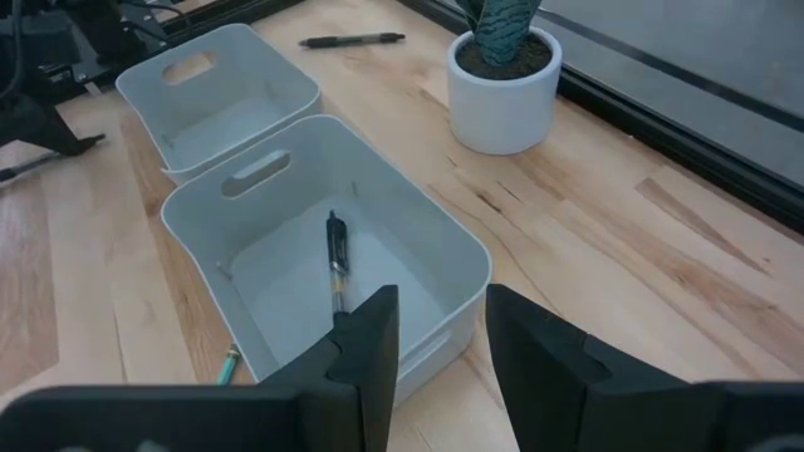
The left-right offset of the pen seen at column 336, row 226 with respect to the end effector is 2.5 inches left.
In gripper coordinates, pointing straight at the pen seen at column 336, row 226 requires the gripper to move down.
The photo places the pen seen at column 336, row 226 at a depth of 12.9 inches.
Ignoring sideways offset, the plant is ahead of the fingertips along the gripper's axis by 9.6 inches.
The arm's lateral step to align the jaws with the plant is 2.5 inches right.
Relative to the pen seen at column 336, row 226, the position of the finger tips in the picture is lower.
